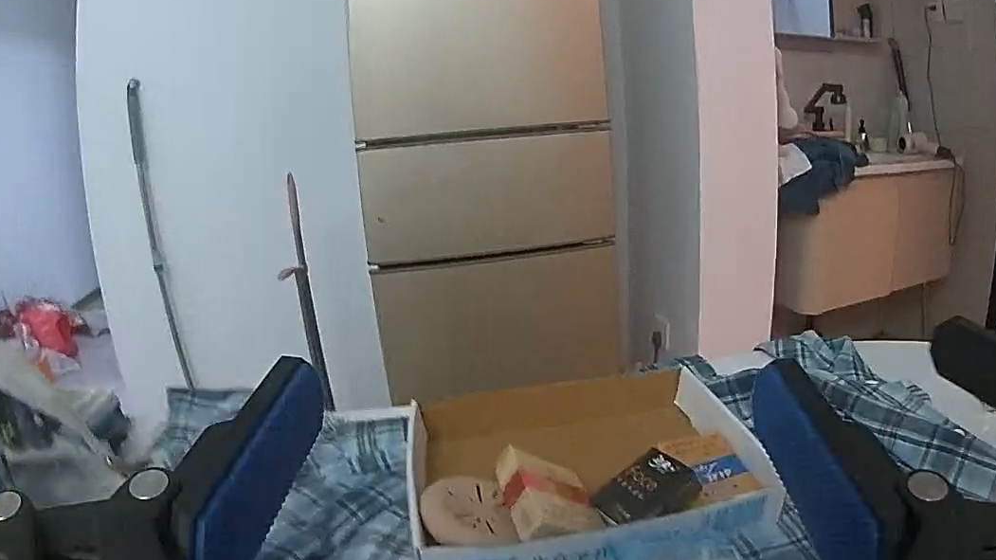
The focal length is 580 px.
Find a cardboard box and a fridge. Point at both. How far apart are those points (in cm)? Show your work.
Cardboard box: at (594, 427), depth ~ 47.4 cm
Fridge: at (483, 132), depth ~ 114.3 cm
Gap in the image plane ~ 36.6 cm
Depth gap = 114.3 - 47.4 = 66.9 cm
Distance = sqrt(gap in the image plane**2 + depth gap**2) = sqrt(36.6**2 + 66.9**2) = 76.3 cm
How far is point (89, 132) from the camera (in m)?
1.355
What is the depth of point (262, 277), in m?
1.552
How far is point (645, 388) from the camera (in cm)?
49.0
